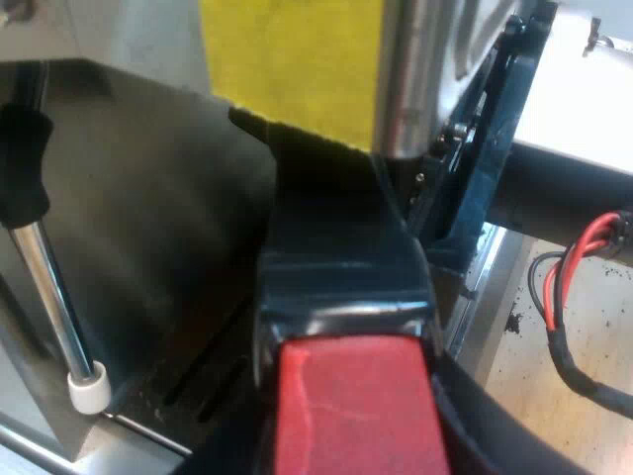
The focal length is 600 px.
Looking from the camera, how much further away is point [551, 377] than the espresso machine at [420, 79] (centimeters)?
25.0 centimeters
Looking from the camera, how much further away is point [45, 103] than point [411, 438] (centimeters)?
8.2 centimeters
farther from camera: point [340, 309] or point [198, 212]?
Point [198, 212]
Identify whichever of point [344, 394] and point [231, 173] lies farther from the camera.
Point [231, 173]
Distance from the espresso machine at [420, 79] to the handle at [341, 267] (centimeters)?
2.9 centimeters
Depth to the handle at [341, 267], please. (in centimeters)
8.9 centimeters
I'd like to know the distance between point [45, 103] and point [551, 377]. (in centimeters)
27.7 centimeters
